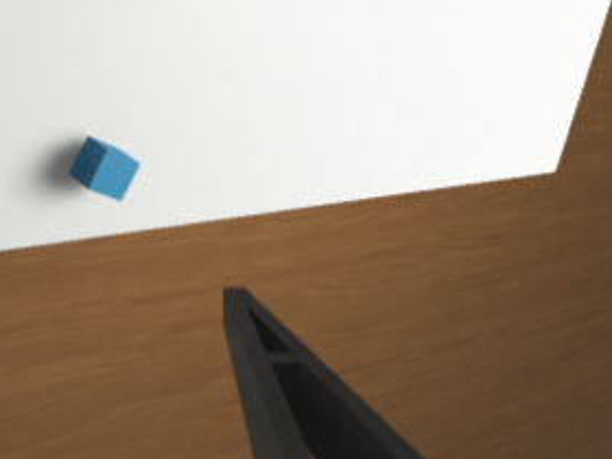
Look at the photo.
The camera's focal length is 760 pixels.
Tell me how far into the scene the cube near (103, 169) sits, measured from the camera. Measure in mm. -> 430 mm from the camera.
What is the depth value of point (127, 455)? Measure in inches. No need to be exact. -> Depth: 65 in.
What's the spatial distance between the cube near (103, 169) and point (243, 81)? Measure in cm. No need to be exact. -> ~13 cm
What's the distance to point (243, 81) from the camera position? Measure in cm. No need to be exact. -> I'd estimate 51 cm.
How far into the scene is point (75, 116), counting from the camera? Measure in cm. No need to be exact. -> It's 43 cm away.
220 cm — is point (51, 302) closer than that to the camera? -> yes
